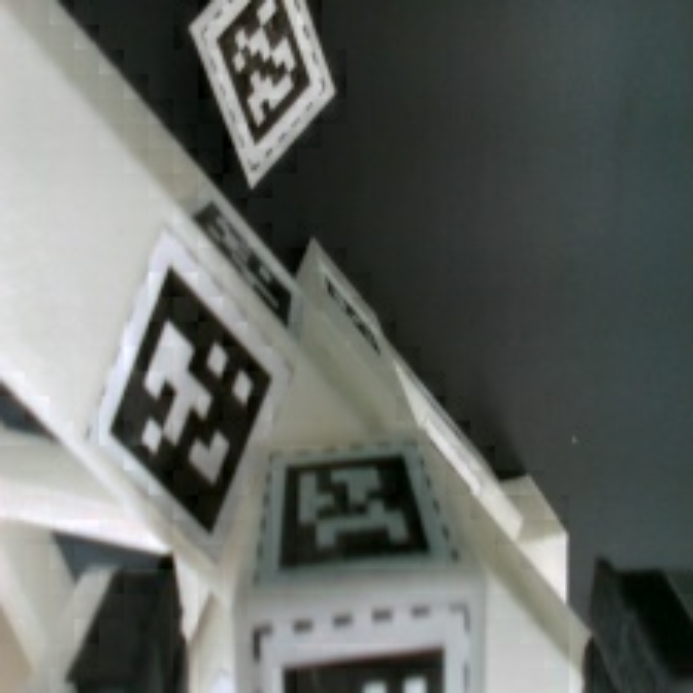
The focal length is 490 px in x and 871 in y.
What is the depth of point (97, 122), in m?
0.08
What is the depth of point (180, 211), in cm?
8.1
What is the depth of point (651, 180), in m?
0.19
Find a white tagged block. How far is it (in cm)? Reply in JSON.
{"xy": [267, 72], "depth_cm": 14.4}
